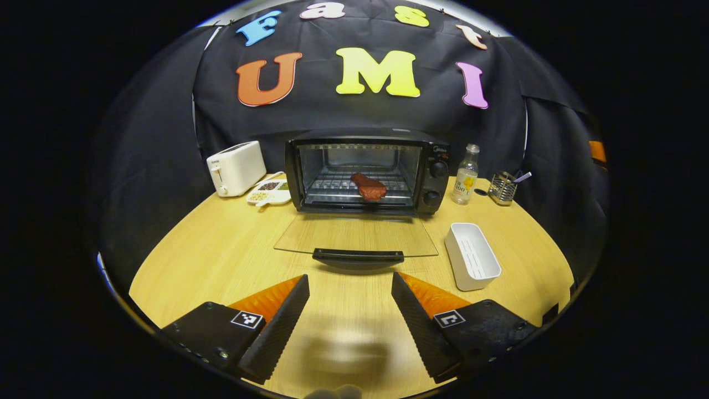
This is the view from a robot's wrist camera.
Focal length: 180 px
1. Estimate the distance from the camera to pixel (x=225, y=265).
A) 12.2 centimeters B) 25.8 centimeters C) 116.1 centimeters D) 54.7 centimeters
B
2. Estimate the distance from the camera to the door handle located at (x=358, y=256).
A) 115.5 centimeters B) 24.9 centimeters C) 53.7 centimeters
B
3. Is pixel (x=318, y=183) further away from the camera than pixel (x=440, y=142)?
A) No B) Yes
B
